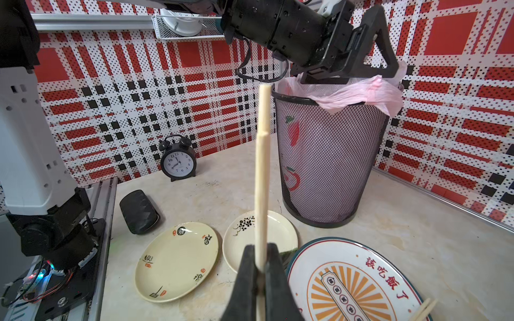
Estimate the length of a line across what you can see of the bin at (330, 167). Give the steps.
Real span ≈ 18.2 cm
Edges: (279, 162), (371, 168)
Span in the image = √((371 - 279)² + (168 - 162)²) = 92 px
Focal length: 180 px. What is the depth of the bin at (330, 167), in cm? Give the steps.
Distance from the camera = focal length · real span / span in the image = 180 · 18.2 / 92 = 35.6 cm
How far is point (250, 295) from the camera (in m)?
0.07
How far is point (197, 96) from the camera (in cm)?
67.9
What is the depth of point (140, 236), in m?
0.41
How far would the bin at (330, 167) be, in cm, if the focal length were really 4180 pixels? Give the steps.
Distance from the camera = focal length · real span / span in the image = 4180 · 18.2 / 92 = 826.9 cm
